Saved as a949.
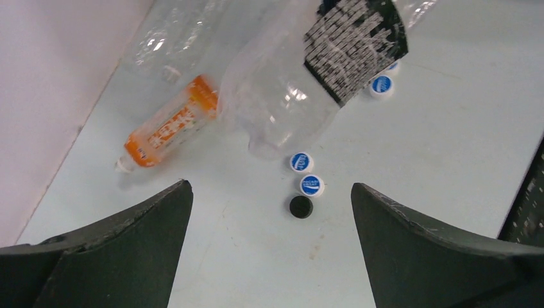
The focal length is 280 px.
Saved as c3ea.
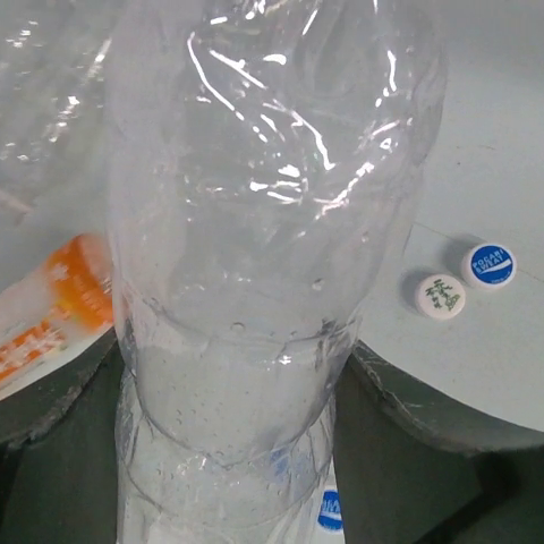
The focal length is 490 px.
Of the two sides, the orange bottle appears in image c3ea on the left.
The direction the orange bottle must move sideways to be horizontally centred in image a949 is right.
